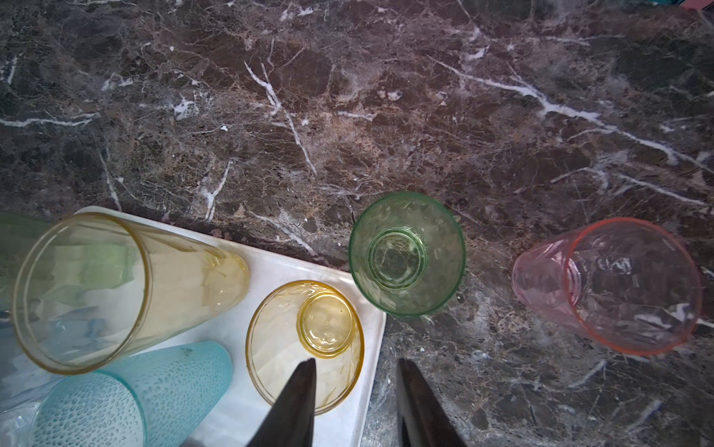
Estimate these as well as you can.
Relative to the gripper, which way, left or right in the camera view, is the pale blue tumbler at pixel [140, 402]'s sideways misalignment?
Left.
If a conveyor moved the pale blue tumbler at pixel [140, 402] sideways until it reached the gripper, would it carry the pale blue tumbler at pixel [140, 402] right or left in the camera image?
Right.
